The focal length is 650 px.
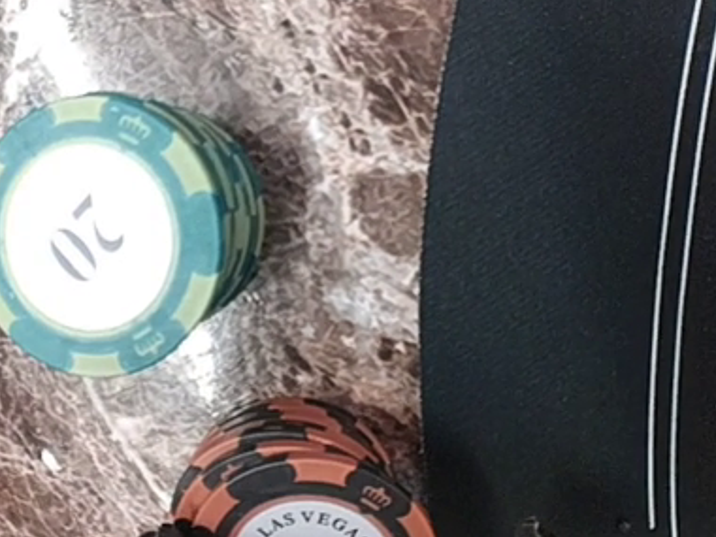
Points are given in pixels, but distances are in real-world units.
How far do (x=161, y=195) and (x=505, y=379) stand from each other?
2.72 inches

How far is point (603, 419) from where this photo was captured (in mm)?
116

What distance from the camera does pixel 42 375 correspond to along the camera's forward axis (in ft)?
0.388

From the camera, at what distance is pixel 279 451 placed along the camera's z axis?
93 mm

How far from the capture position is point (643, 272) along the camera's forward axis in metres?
0.111

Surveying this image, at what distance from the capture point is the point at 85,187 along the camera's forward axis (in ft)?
0.269

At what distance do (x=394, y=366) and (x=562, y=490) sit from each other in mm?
43

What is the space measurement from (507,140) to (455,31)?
0.069 ft

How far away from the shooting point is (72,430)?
12.0cm

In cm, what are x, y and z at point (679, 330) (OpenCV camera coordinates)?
(6.1, 1.2, 11.3)

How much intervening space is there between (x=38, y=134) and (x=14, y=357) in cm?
5.8

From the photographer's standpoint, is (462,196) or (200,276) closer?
(200,276)

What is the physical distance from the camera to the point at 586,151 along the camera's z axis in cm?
10.8

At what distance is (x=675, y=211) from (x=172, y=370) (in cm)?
9.9

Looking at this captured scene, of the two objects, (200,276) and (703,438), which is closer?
(200,276)

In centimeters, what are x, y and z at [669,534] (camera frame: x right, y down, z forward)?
(6.7, 5.7, 12.0)

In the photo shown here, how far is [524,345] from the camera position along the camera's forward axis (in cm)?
11.4

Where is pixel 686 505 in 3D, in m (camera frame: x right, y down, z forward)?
(0.070, 0.051, 0.119)

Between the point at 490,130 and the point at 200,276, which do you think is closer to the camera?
the point at 200,276

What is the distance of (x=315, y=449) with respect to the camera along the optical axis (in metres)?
0.094

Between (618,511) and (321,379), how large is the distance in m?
0.067
